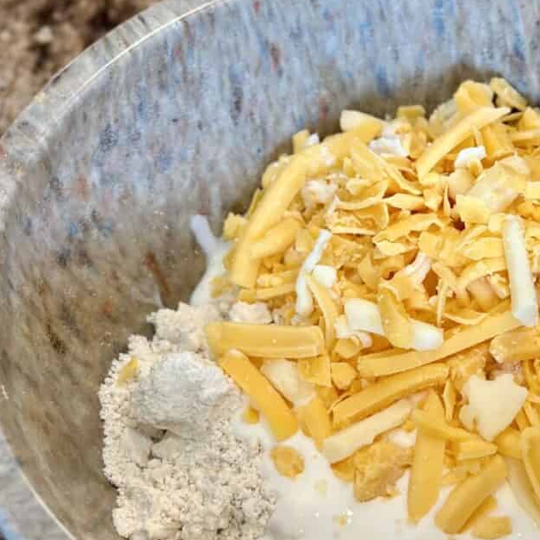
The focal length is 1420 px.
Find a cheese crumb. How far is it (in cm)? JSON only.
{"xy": [493, 403], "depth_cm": 38.2}
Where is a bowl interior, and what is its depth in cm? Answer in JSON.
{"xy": [372, 64], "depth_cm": 45.3}
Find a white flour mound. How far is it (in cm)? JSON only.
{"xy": [182, 454], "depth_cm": 38.7}
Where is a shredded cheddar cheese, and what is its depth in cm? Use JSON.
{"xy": [468, 321], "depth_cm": 39.3}
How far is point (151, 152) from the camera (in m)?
0.43
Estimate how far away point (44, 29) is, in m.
0.52
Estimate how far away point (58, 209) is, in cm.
40.1
